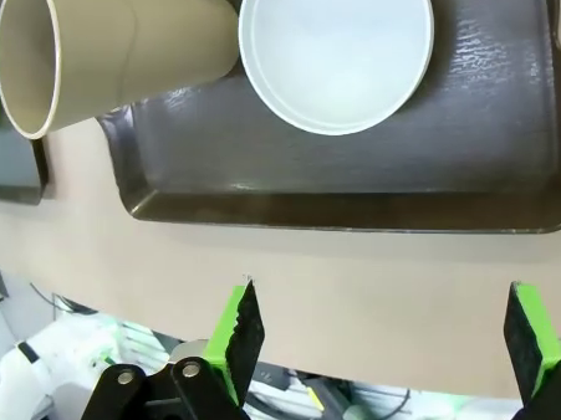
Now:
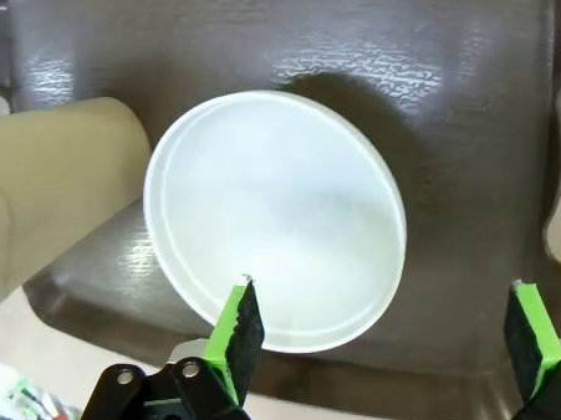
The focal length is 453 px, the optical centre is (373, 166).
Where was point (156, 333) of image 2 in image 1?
[242, 199]
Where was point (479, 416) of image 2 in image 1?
[528, 223]
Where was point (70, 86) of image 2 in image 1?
out of view
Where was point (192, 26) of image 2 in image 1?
out of view
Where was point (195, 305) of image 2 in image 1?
[274, 107]
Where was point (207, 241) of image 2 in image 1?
[285, 63]
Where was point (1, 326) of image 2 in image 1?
[91, 259]
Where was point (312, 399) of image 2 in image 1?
[376, 225]
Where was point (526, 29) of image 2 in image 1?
out of view
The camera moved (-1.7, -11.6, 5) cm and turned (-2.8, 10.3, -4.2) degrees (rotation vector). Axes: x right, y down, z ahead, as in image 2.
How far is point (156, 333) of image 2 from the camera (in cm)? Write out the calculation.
Match in image 1: (242, 199)
Lens distortion: too large to triangulate
Estimated depth ≈ 27.8 cm
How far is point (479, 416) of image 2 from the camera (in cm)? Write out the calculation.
Match in image 1: (528, 223)
Lens distortion: too large to triangulate
Estimated depth ≈ 22.5 cm
